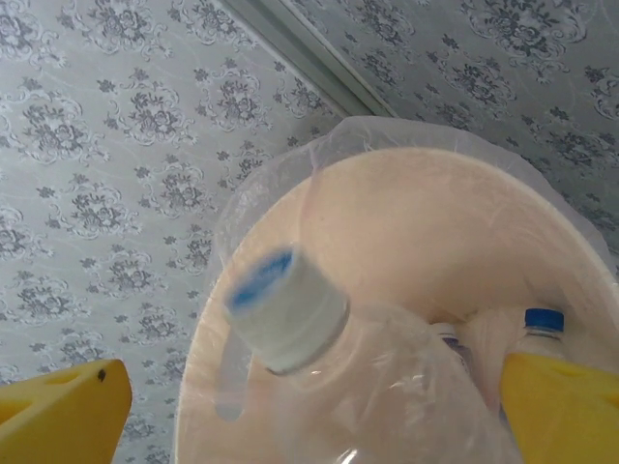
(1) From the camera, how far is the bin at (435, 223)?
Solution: about 0.282 meters
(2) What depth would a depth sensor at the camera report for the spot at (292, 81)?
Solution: about 0.426 meters
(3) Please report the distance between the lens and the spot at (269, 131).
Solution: about 0.440 meters
